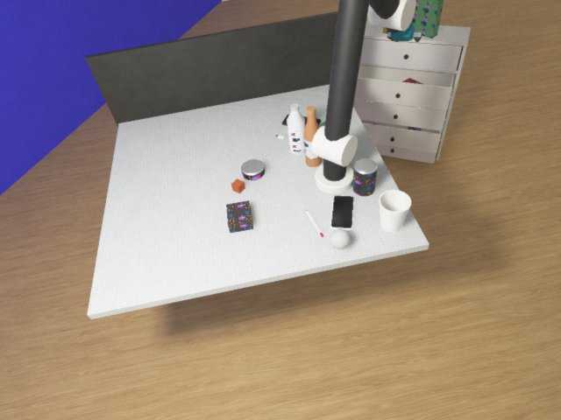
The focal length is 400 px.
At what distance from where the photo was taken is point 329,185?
4.421 ft

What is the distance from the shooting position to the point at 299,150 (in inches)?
59.37

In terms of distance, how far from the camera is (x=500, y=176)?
8.538 feet

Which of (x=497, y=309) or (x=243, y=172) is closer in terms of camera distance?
(x=243, y=172)

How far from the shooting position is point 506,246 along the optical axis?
2241 mm

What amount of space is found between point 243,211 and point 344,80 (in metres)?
0.505

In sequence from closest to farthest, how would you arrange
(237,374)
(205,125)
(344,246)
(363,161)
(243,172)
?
(344,246) < (363,161) < (243,172) < (205,125) < (237,374)

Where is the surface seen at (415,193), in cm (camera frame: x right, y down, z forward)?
(86.3, -10.3, 257.2)

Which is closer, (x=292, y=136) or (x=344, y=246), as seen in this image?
(x=344, y=246)

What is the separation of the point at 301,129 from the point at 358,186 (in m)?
0.306

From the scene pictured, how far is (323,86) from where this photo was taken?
1.827 metres

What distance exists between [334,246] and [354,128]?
61.4cm

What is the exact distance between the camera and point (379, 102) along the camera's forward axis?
2.452m

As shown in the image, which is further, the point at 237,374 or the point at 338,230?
the point at 237,374

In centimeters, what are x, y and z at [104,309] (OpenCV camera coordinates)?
(-50.0, 28.3, 114.9)

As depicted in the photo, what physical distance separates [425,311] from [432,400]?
424 mm

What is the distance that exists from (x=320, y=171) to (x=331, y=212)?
16.9 centimetres

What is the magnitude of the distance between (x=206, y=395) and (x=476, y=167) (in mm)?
2157

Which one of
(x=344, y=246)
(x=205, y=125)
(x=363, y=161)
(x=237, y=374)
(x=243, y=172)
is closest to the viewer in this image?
(x=344, y=246)

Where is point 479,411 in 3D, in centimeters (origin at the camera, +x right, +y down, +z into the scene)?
(83.7, 85.2, 170.2)

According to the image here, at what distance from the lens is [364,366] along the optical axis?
1876 mm

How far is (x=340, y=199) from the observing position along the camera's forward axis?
1.336 metres

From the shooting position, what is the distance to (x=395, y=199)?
1221 millimetres
